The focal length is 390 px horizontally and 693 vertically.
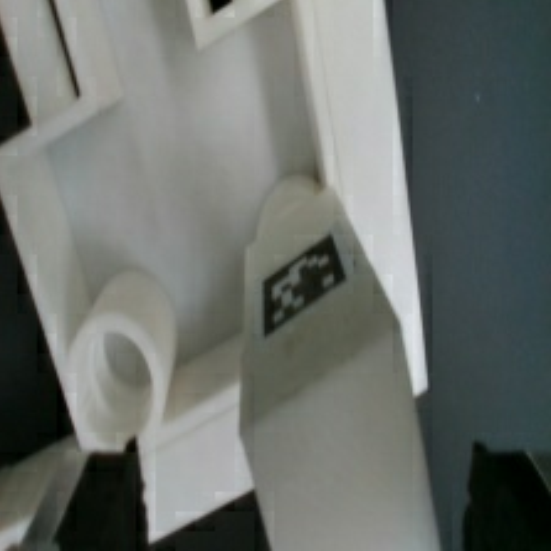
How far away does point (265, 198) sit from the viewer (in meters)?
0.158

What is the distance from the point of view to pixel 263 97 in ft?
0.494

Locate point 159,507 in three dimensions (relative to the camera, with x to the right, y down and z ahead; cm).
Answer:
(-4.4, 4.9, 14.8)

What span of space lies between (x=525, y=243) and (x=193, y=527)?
16.6 centimetres

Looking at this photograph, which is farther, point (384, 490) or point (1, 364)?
point (1, 364)

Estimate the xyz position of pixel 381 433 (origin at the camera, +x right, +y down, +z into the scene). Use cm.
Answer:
(2.0, 1.7, 7.4)

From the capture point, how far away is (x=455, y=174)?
16.3 cm

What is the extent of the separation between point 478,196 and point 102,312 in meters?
0.151

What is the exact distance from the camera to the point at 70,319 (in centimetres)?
14.3

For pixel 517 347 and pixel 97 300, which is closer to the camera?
pixel 97 300

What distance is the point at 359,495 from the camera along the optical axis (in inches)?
3.00

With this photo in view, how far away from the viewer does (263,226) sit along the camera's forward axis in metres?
0.150

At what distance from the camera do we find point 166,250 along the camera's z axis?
0.159m

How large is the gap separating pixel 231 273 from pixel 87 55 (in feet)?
0.224

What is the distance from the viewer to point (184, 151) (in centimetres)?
15.2

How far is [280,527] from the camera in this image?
0.078 m

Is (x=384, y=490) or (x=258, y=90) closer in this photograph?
(x=384, y=490)

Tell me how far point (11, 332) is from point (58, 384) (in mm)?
21

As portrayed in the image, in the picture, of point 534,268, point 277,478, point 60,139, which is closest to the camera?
point 277,478

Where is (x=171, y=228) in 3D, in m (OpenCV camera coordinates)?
(-0.042, -0.011, 0.157)

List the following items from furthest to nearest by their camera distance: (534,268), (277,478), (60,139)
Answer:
(534,268), (60,139), (277,478)

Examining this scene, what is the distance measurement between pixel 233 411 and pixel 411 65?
102 millimetres

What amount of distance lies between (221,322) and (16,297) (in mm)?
82
